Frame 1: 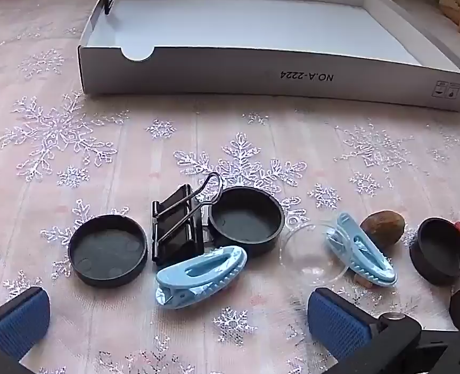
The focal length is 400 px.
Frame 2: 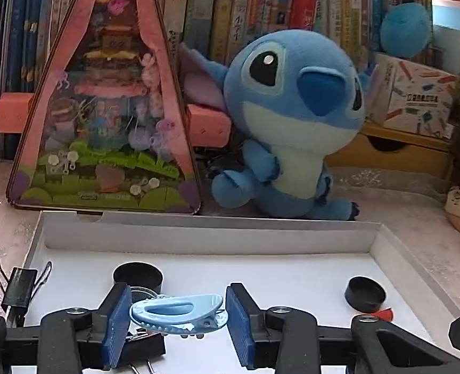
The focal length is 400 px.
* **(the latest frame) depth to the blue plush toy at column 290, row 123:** 36 centimeters
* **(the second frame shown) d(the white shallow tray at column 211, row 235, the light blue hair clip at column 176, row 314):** 17 centimeters
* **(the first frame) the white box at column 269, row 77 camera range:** 26 centimeters
